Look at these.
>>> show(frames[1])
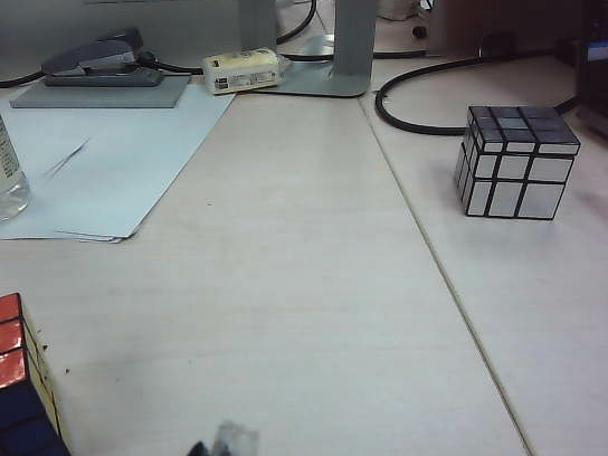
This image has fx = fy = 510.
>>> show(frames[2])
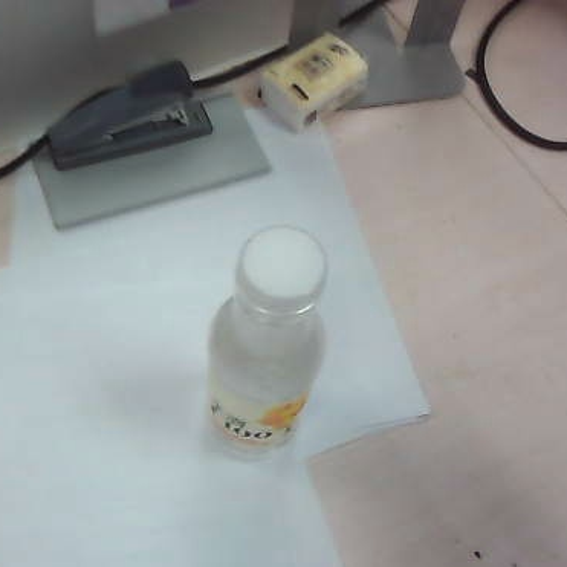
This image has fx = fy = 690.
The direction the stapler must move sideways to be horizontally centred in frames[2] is right.
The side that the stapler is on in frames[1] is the left.
